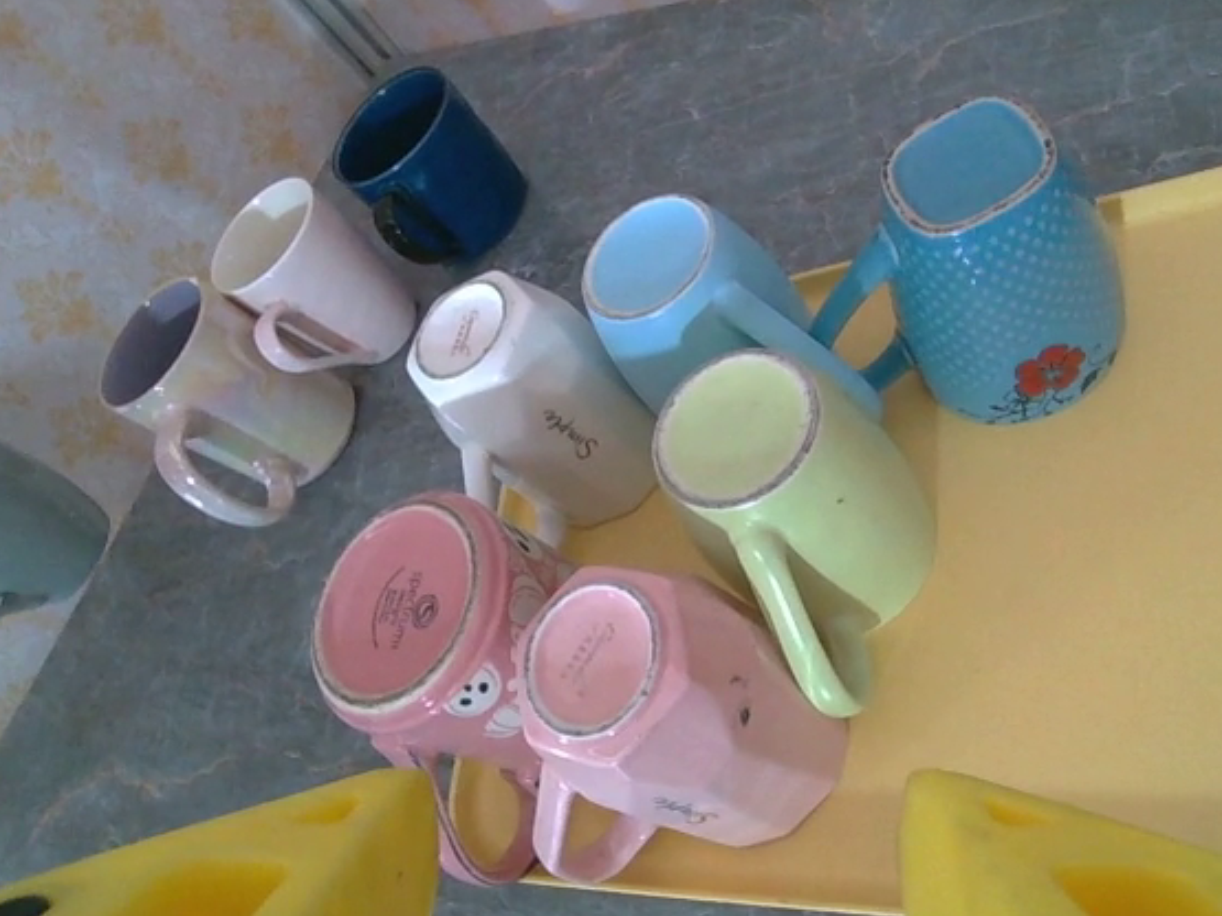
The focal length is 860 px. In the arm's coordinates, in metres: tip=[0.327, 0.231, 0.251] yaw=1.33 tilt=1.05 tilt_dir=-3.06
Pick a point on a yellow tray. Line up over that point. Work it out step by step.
Yellow tray: pixel (1187, 628)
Going straight down, the gripper lands at: (1020, 910)
Offset right in the picture ≈ 0.068 m
Offset up in the picture ≈ 0.080 m
Picture right, in the arm's axes = (cos(yaw), sin(yaw)) = (cos(1.33), sin(1.33)) = (0.238, 0.971)
Picture up, in the arm's axes = (-sin(yaw), cos(yaw)) = (-0.971, 0.238)
Move = offset right · picture right + offset up · picture up = 0.068 · (0.238, 0.971) + 0.080 · (-0.971, 0.238) = (-0.061, 0.085) m
Goal = tip + move = (0.327, 0.231) + (-0.061, 0.085) = (0.266, 0.316) m
Length of the move = √((-0.061)² + 0.085²) = 0.105 m
Lined up before moving (within 0.02 m)? 0.105 ≥ 0.02, so no
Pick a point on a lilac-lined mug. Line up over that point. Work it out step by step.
Lilac-lined mug: pixel (186, 362)
Going straight down, the gripper lands at: (1020, 910)
Offset right in the picture ≈ -0.347 m
Offset up in the picture ≈ 0.262 m
Picture right, in the arm's axes = (cos(yaw), sin(yaw)) = (cos(1.33), sin(1.33)) = (0.238, 0.971)
Picture up, in the arm's axes = (-sin(yaw), cos(yaw)) = (-0.971, 0.238)
Move = offset right · picture right + offset up · picture up = -0.347 · (0.238, 0.971) + 0.262 · (-0.971, 0.238) = (-0.337, -0.275) m
Goal = tip + move = (0.327, 0.231) + (-0.337, -0.275) = (-0.010, -0.044) m
Length of the move = √((-0.337)² + (-0.275)²) = 0.435 m
Lined up before moving (within 0.02 m)? 0.435 ≥ 0.02, so no
